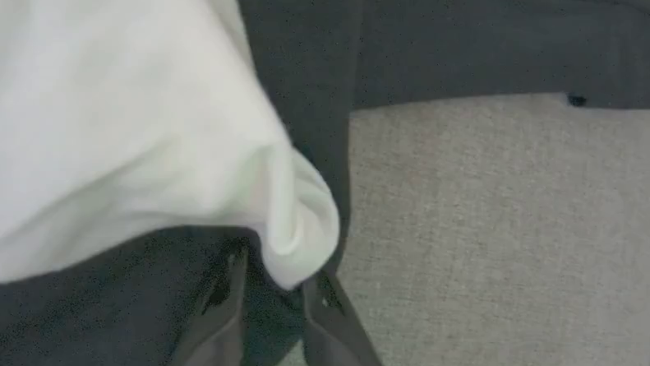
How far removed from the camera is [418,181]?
0.447ft

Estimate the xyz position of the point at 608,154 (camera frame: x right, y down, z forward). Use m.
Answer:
(0.122, -0.012, 0.189)

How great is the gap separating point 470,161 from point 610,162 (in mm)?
84

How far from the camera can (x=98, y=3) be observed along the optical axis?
2.30 inches

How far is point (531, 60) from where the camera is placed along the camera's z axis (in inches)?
5.89

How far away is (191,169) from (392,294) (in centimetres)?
8.8

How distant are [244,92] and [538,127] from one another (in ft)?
0.457

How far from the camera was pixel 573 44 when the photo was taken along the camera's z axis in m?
0.157

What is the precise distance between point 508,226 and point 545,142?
0.038m

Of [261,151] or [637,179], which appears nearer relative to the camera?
[261,151]

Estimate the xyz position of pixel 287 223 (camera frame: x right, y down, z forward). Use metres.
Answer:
(-0.007, 0.007, 0.070)

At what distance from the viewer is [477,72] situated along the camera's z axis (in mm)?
141

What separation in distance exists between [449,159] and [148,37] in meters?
0.108

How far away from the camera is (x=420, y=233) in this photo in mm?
136

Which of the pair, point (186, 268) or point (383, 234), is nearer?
point (186, 268)

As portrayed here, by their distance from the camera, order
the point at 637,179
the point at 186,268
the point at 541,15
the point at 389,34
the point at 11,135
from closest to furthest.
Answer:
the point at 11,135, the point at 186,268, the point at 389,34, the point at 541,15, the point at 637,179

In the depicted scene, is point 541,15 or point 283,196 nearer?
point 283,196

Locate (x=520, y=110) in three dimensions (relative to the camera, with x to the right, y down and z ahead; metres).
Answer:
(0.072, -0.027, 0.162)

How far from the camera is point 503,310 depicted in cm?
15.3

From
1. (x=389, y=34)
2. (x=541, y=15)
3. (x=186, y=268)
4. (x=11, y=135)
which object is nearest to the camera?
(x=11, y=135)

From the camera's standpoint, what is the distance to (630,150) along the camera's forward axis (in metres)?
0.198

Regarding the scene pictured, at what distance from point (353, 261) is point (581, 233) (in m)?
0.109

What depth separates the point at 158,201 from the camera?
6.4 cm
